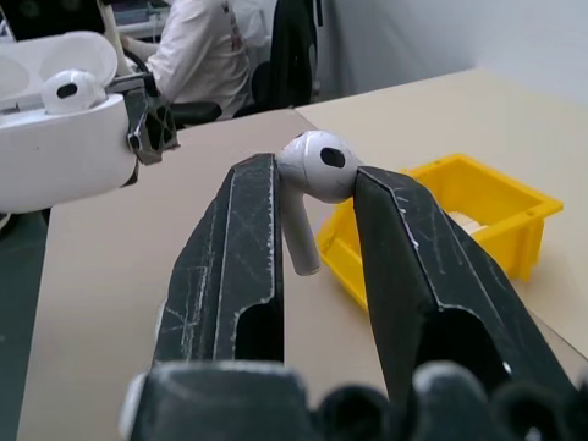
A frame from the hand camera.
Question: Determine the physical width of the earbud at <73, 91>.
Answer: Around 0.8 inches across.

Question: camera to the earbud at <73, 91> distance pls
Answer: Somewhere near 6.6 inches.

